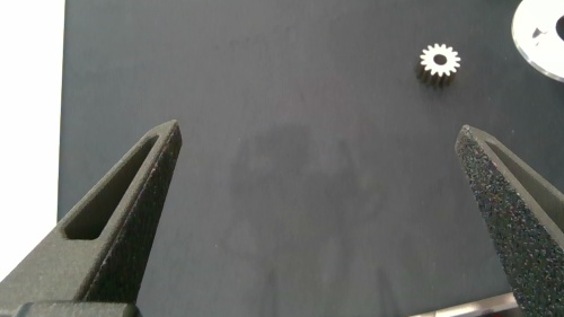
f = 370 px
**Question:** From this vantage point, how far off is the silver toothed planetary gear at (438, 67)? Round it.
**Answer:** roughly 40 cm

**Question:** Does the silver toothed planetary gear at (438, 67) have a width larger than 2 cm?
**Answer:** yep

